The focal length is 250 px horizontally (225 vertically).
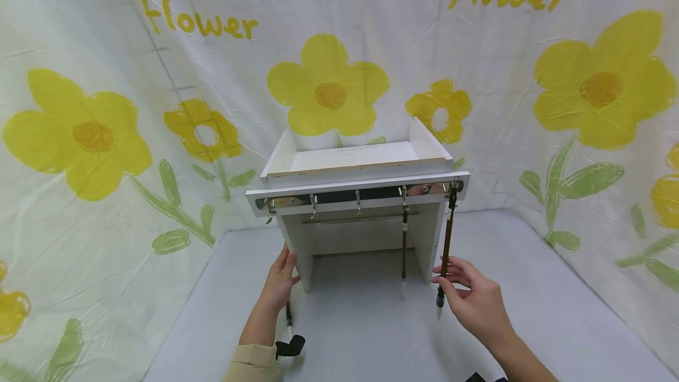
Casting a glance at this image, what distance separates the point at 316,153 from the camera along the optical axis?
66.4 centimetres

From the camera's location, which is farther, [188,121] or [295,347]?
[188,121]

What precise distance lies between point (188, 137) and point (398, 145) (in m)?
0.53

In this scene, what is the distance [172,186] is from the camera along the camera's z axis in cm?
66.1

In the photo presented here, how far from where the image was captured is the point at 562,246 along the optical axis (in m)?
0.63

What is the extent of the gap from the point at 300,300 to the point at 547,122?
74.6cm

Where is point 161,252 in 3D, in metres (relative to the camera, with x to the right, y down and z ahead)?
(-0.434, 0.162, 0.600)

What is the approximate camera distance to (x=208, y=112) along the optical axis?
0.61 metres

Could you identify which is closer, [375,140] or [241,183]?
[375,140]

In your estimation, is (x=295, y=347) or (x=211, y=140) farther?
(x=211, y=140)

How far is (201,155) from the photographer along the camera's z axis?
0.66 metres

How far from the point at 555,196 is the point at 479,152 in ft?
0.70

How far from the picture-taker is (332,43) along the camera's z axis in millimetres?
528

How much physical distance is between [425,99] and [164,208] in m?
0.69

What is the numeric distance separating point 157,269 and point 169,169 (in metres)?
0.28

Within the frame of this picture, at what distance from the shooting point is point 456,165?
695 mm

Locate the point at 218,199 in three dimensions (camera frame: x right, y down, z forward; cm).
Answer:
(-37.4, 2.6, 75.3)

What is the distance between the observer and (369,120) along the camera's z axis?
62.8 cm

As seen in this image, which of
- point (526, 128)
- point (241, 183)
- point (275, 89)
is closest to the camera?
point (275, 89)

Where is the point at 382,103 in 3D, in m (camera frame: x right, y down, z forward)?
(0.093, -0.235, 0.601)

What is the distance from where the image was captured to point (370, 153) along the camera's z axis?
0.62 meters

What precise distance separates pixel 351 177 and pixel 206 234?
23.31 inches

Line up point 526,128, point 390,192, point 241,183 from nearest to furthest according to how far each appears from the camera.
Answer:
1. point 390,192
2. point 526,128
3. point 241,183
